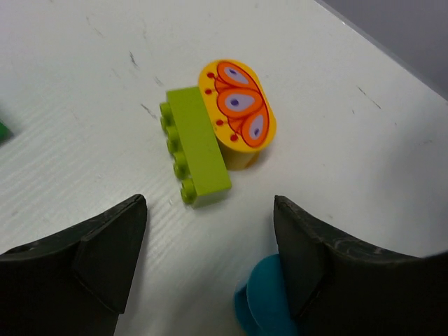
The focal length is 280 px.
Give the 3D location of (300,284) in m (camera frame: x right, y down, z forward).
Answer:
(0.030, 0.041, 0.099)

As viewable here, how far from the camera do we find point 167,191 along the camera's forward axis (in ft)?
0.549

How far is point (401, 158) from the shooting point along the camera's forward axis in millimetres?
207

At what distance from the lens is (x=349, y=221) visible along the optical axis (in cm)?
18.2

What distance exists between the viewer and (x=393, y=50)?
10.39 inches

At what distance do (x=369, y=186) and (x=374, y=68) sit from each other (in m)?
0.110

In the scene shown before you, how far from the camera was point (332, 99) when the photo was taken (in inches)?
8.43

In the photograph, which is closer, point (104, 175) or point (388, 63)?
point (104, 175)

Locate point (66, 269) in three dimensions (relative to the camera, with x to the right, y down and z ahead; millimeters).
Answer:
(-41, 26, 73)

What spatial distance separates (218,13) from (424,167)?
0.203 metres

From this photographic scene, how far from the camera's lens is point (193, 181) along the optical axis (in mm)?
141

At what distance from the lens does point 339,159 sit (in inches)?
7.75

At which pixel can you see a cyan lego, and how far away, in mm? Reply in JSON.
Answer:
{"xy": [261, 308], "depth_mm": 110}

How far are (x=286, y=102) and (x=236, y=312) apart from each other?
0.146 m

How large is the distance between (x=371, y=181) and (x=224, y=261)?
4.75 inches

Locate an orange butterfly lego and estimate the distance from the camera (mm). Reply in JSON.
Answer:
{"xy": [238, 112], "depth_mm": 158}

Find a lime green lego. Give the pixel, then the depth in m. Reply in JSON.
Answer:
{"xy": [197, 154], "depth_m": 0.145}

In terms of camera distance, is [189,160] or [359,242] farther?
[189,160]

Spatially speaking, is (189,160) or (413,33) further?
(413,33)

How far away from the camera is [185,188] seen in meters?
0.142
